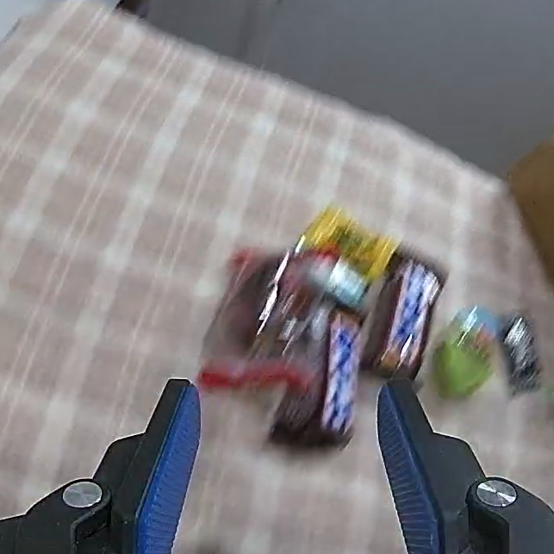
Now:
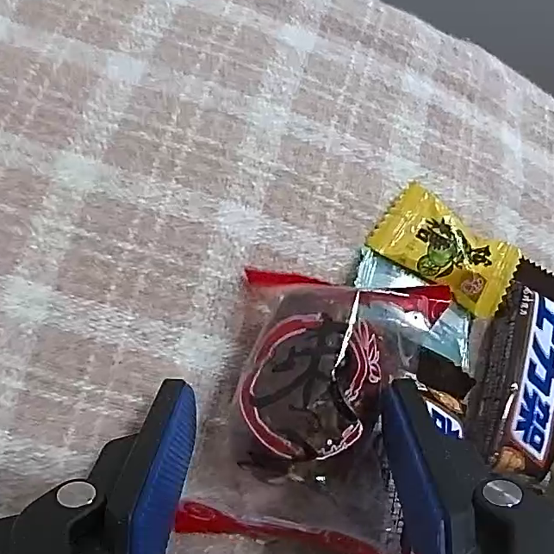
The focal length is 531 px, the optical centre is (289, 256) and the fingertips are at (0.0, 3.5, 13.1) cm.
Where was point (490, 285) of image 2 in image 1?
[375, 263]
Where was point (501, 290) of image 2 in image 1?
[382, 266]
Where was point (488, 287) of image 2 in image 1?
[374, 264]
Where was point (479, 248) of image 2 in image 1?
[372, 238]
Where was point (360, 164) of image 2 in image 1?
[299, 196]
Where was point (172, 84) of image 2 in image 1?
[191, 152]
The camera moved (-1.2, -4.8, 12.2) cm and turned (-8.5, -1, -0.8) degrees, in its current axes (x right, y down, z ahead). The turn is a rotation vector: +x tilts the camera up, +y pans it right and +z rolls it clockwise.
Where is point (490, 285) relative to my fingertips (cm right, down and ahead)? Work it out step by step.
Match in image 1: (375, 263)
Lens distortion: too large to triangulate
Depth by eye ≈ 16.3 cm
Right of the camera ≈ 6.5 cm
Down from the camera ≈ 0.9 cm
From the fingertips = (right, down, depth) − fingertips = (6.5, 0.9, 16.3) − (0.0, 3.5, 13.1) = (6.5, -2.6, 3.2) cm
Would the fingertips close on that exact spot? no
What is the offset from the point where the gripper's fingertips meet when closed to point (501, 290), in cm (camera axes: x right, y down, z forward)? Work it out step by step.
Match in image 1: (382, 266)
Lens distortion: too large to triangulate
Depth by eye ≈ 16.3 cm
Right of the camera ≈ 6.9 cm
Down from the camera ≈ 1.1 cm
From the fingertips = (right, down, depth) − fingertips = (6.9, 1.1, 16.3) − (0.0, 3.5, 13.1) = (6.9, -2.4, 3.2) cm
Would the fingertips close on that exact spot? no
